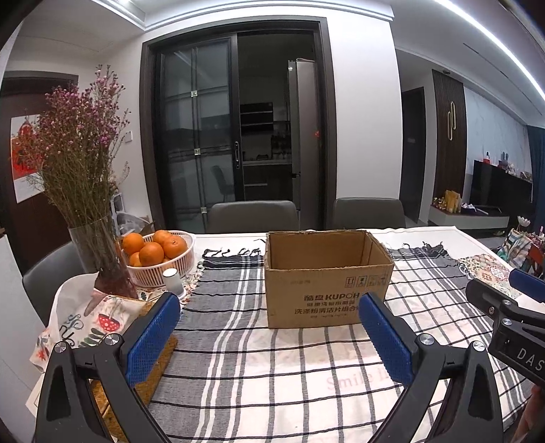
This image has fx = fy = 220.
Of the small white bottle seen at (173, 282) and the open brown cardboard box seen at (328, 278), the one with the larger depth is the small white bottle.
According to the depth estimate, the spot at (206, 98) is 1.47 m from the camera.
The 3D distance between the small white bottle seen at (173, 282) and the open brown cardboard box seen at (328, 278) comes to 0.36 m.
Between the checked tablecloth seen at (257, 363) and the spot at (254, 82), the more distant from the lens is the spot at (254, 82).
